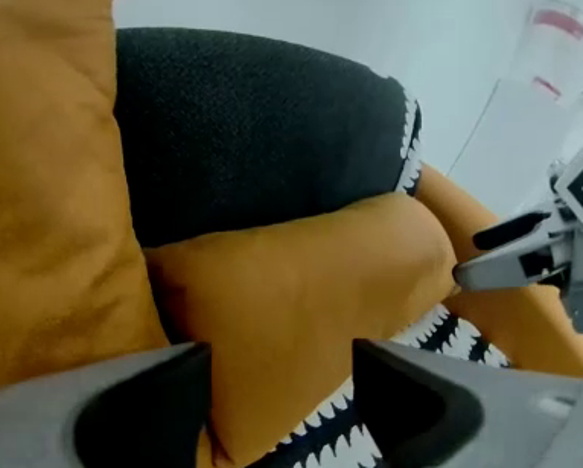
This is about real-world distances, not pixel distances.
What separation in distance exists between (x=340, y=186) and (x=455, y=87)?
472 millimetres

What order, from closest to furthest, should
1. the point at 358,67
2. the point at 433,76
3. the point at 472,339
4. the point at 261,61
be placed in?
the point at 261,61 < the point at 358,67 < the point at 472,339 < the point at 433,76

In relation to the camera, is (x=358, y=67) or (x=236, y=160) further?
(x=358, y=67)

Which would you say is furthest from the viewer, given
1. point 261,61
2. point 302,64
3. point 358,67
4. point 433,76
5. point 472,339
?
point 433,76

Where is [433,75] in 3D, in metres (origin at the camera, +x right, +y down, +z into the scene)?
(0.291, -0.323, 0.375)

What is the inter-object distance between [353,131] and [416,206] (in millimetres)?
125

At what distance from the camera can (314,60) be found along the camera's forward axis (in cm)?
21.4

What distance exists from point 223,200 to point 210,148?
0.050 metres

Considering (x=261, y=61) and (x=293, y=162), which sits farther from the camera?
(x=293, y=162)

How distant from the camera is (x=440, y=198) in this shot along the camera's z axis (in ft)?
1.128

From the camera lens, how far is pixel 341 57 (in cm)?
24.0

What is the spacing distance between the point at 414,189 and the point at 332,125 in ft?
0.673

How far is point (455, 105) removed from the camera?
492mm

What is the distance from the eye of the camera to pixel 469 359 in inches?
10.39

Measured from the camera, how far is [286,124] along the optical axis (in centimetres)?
21.6

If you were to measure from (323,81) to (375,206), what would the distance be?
15.3 cm

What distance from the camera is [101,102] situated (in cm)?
7.3

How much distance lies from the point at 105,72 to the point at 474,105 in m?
0.858

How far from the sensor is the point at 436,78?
38.5 cm

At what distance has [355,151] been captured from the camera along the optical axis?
0.280m

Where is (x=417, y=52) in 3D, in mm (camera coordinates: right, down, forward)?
(227, -322, 319)

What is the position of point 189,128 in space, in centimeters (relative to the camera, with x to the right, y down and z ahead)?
(-8.3, -8.6, 16.8)

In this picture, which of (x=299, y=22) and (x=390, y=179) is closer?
(x=299, y=22)
